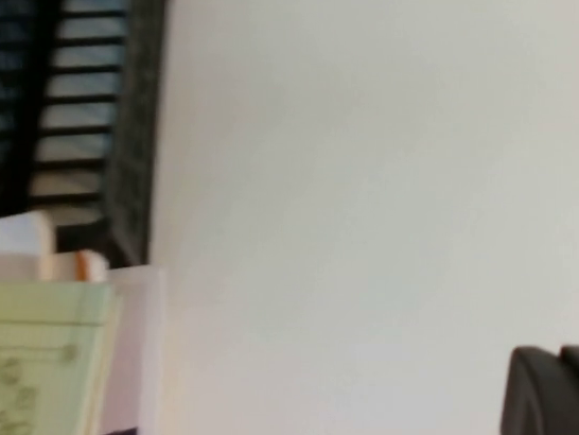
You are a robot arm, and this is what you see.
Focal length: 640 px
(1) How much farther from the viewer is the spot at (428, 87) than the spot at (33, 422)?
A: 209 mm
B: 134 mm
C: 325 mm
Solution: A: 209 mm
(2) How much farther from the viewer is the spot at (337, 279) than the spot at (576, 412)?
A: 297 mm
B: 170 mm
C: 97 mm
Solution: A: 297 mm
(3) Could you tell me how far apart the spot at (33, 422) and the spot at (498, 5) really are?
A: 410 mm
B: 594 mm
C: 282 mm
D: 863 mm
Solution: A: 410 mm
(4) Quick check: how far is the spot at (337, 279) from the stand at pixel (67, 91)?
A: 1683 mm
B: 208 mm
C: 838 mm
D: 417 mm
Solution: B: 208 mm
